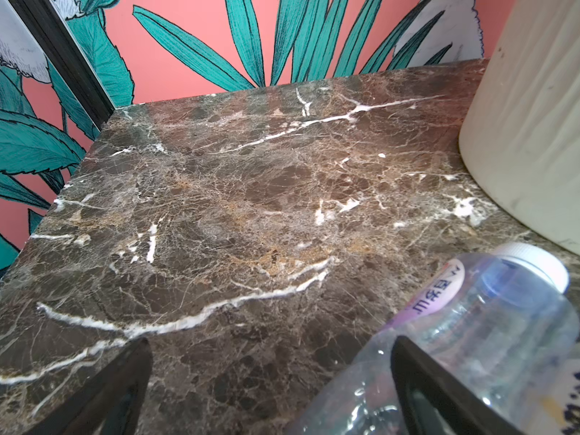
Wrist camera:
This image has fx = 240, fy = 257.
Tell me how far it is between the spot at pixel (251, 255) and the spot at pixel (62, 117). [centimeters] Return JSON. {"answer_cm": 36.6}
Which is closer to where the photo was taken from, the spot at pixel (290, 399) or the spot at pixel (62, 117)? Return JSON. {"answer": "spot at pixel (290, 399)"}
How far does the camera sit from the spot at pixel (66, 272) in centimeters? Return JSON. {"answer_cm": 19.3}
How far is the spot at pixel (464, 242) to the spot at pixel (290, 399) in centimeters? Return JSON. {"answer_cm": 16.0}
Checking: how far is the spot at pixel (251, 255) from my camera right now in centimeters? Return JSON. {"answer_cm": 19.5}
Nearer to camera: the spot at pixel (464, 242), or the spot at pixel (250, 157)? Return JSON. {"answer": "spot at pixel (464, 242)"}
